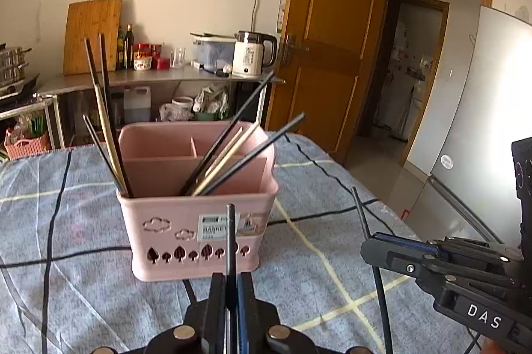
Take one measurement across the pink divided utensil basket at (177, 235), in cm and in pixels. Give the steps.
Physical span: about 13.4 cm
Opposite edges: (120, 202), (275, 198)
Span in pixels = sqrt((275 - 120)^2 + (202 - 198)^2) = 155 px
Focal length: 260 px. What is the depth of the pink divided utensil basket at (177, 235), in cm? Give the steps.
Distance from the camera = focal length * physical span / span in pixels = 260 * 13.4 / 155 = 22.5 cm
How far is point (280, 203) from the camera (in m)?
0.398
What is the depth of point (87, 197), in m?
0.359
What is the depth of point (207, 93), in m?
1.389
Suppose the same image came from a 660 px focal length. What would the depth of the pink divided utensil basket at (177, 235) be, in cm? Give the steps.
Distance from the camera = focal length * physical span / span in pixels = 660 * 13.4 / 155 = 57.1 cm
